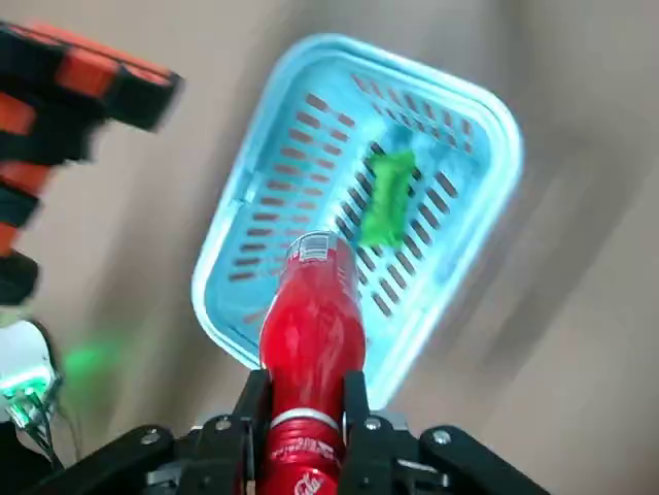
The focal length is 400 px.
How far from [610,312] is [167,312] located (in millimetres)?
641

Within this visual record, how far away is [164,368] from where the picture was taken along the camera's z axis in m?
0.70

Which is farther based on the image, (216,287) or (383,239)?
(383,239)

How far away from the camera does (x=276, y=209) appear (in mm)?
458

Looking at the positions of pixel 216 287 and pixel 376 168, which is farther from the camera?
pixel 376 168

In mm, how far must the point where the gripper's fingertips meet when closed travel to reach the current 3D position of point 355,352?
23

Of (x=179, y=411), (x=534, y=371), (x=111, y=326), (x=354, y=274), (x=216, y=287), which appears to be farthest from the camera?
(x=111, y=326)

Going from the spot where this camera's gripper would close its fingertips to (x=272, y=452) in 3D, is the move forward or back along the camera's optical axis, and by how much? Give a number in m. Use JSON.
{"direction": "back", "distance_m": 0.040}

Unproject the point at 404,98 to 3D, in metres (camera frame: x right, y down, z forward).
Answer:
(0.068, -0.140, 0.369)

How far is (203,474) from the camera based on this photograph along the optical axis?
0.08m

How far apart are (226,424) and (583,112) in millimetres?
481

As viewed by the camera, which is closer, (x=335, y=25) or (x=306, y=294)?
(x=306, y=294)

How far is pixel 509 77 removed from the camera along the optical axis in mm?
454

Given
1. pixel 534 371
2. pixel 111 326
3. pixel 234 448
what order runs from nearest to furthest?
pixel 234 448
pixel 534 371
pixel 111 326

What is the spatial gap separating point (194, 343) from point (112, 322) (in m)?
0.20

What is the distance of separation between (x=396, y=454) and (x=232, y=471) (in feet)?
0.13

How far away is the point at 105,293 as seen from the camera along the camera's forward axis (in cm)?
74.2

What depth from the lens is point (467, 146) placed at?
0.42 m

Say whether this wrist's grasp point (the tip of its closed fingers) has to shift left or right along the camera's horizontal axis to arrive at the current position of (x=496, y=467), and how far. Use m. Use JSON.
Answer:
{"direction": "right", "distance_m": 0.046}

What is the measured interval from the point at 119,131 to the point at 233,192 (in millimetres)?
439

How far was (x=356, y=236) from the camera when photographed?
53.6 centimetres

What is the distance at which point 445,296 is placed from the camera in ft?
1.08

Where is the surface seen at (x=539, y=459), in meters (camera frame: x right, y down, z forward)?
(0.248, 0.250, 0.471)

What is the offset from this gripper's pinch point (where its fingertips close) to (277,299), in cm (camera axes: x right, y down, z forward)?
(-1.6, -3.2, 2.6)

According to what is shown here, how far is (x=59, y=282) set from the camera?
2.602 ft

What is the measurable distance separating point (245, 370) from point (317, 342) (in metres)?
0.52

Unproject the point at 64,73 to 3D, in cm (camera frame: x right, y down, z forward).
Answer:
(-13.8, -9.1, 20.5)
